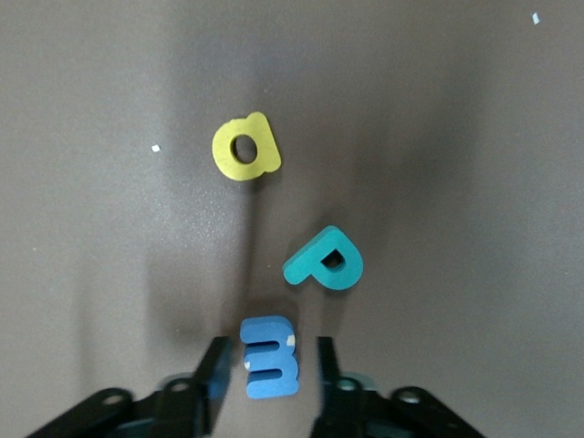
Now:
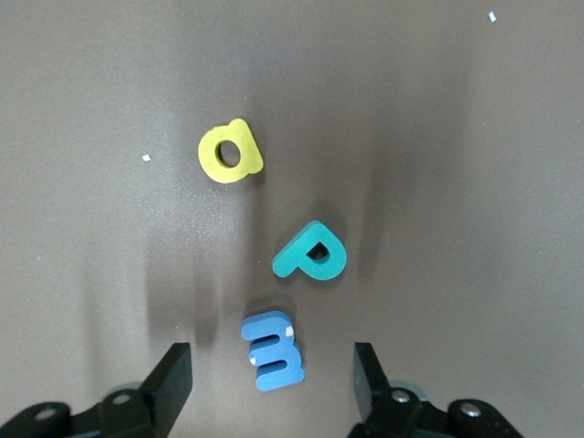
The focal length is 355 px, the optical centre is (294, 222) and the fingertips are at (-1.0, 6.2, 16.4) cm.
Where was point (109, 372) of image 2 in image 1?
[103, 373]
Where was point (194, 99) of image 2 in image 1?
[211, 89]
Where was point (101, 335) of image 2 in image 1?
[97, 334]
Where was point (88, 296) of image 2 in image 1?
[85, 292]
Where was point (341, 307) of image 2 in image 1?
[352, 318]
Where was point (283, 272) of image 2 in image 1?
[294, 279]
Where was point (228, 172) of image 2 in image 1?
[243, 169]
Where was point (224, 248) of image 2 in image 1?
[232, 249]
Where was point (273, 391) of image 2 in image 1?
[263, 400]
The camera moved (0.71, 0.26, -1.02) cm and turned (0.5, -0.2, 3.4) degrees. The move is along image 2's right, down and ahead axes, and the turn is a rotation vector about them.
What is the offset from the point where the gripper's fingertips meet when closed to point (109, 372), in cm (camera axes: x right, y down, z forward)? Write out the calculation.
Same point in image 1: (103, 373)
Lens distortion: small
With the camera's turn undone = (103, 373) rotated by (-0.5, 0.2, -3.4) degrees = (113, 387)
Disparity in y = 387 − 372 = 15 px
Pixels from centre = 387 − 222 = 165 px
Depth = (focal length × move down − pixels from centre × move ahead) ÷ disparity = (355 × 0.26 − 165 × (-1.02)) ÷ 15 = (92.3 − (-168.3)) ÷ 15 = 260.6 ÷ 15 = 17.4 cm
Right of the camera = (x − centre x) × depth ÷ focal length = (109 − 294) × 17.4 ÷ 355 = -9.1 cm
Down from the camera = (y − centre y) × depth ÷ focal length = (372 − 222) × 17.4 ÷ 355 = 7.4 cm
From the fingertips = (right, down, depth) − fingertips = (-9.1, 7.4, 17.4) − (-1.0, 6.2, 16.4) = (-8.1, 1.2, 1.0) cm
Between the fingers? no
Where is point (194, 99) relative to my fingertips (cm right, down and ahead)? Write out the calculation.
Same point in image 1: (211, 89)
Lens distortion: small
With the camera's turn undone = (211, 89) rotated by (-0.5, 0.2, -3.4) degrees = (205, 98)
Disparity in x = 205 − 194 = 11 px
Pixels from centre = 205 − 294 = -89 px
Depth = (focal length × move right − pixels from centre × move ahead) ÷ disparity = (355 × 0.71 − (-89) × (-1.02)) ÷ 11 = (252.05 − 90.78) ÷ 11 = 161.27 ÷ 11 = 14.7 cm
Right of the camera = (x − centre x) × depth ÷ focal length = (194 − 294) × 14.7 ÷ 355 = -4.1 cm
Down from the camera = (y − centre y) × depth ÷ focal length = (99 − 222) × 14.7 ÷ 355 = -5.1 cm
From the fingertips = (right, down, depth) − fingertips = (-4.1, -5.1, 14.7) − (-1.0, 6.2, 16.4) = (-3.1, -11.3, -1.7) cm
Between the fingers? no
